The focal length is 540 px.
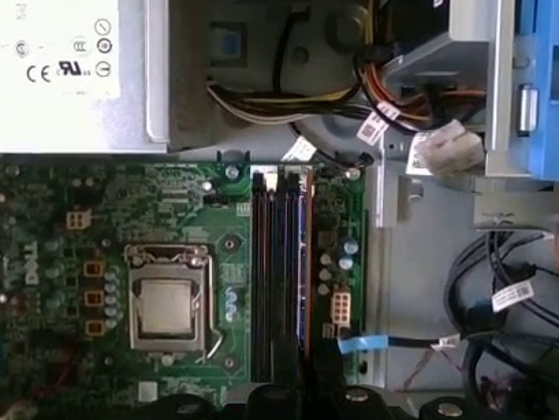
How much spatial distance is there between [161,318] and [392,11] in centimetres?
21.5

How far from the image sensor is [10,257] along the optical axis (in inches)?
12.78

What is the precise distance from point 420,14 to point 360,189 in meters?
0.133

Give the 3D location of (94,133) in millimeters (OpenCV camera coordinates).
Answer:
(-61, -25, 176)

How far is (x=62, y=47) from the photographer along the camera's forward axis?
0.566 feet

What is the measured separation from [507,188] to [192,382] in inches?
8.56

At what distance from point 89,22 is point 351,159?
0.194 m

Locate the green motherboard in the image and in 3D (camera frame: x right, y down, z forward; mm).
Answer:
(30, 242), at (-151, 20, 323)

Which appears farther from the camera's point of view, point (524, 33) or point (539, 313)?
point (539, 313)

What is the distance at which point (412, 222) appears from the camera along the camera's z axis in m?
0.345

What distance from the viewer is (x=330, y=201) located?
32.7cm

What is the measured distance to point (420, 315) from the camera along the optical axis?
1.163ft

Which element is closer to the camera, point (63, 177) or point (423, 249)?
point (63, 177)

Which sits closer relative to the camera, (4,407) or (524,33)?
(524,33)

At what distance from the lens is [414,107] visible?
301 mm

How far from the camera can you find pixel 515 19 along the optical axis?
6.85 inches

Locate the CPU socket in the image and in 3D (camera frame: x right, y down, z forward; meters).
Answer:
(167, 311), at (-0.068, 0.061, 0.327)

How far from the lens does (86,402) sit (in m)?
0.338

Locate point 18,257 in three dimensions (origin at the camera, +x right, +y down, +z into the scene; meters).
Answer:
(-0.159, 0.029, 0.325)
